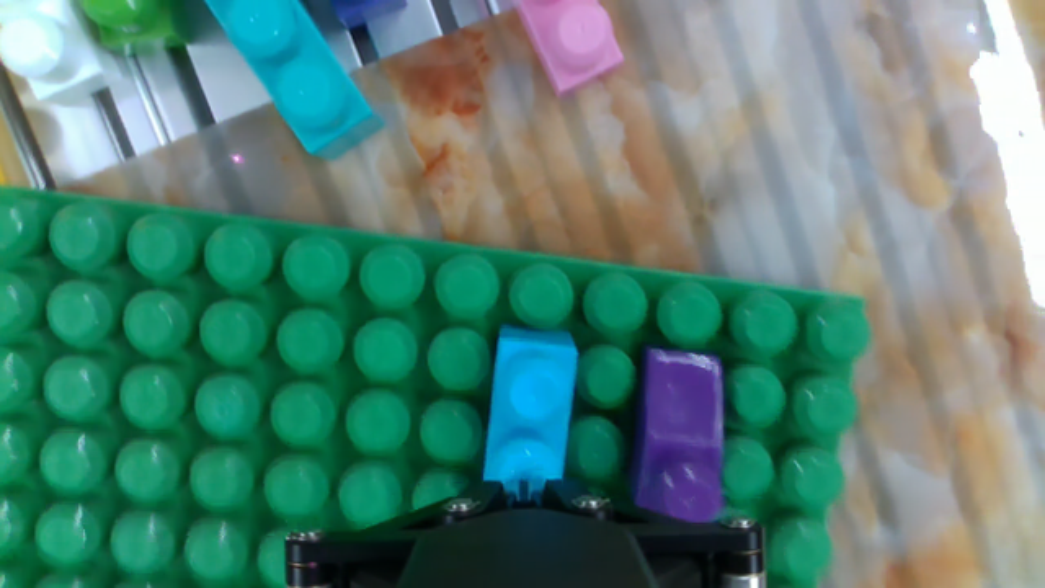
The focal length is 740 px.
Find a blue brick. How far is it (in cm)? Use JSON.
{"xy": [531, 405], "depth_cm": 28.7}
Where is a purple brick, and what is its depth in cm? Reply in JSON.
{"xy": [678, 433], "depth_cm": 29.9}
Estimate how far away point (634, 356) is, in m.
0.325
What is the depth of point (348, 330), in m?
0.323
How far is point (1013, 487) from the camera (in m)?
0.370
